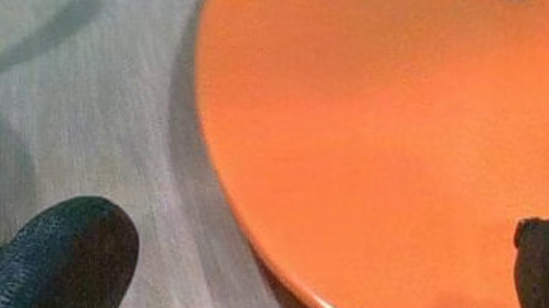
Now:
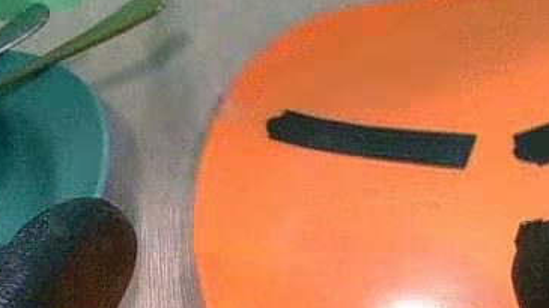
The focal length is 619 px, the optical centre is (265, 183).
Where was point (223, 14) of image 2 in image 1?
out of view
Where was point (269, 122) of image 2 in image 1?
moved
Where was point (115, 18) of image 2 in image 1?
out of view
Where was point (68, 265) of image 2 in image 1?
on the gripper
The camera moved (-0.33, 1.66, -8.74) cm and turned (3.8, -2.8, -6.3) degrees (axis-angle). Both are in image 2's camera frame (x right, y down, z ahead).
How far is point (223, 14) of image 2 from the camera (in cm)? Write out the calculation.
Match in image 1: out of view, so can't triangulate
Depth by eye ≈ 34.6 cm
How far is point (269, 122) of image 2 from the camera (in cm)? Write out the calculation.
Match in image 1: it moved, so can't triangulate
Depth by eye ≈ 24.9 cm
